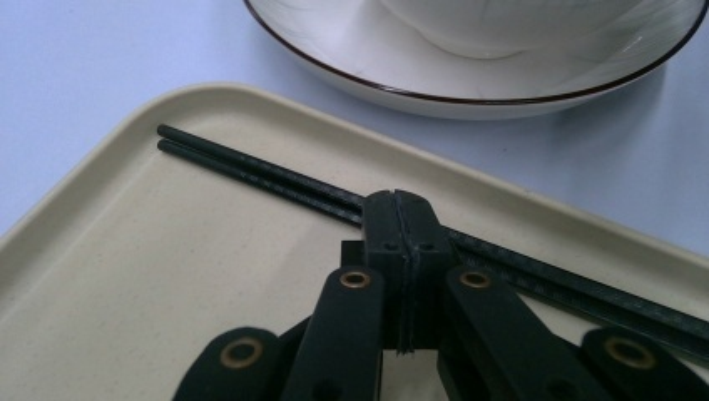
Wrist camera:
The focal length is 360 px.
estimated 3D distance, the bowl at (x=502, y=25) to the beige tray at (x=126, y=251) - 13.2 cm
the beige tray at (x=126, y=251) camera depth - 11.3 cm
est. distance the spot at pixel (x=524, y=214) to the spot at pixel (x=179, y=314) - 10.6 cm
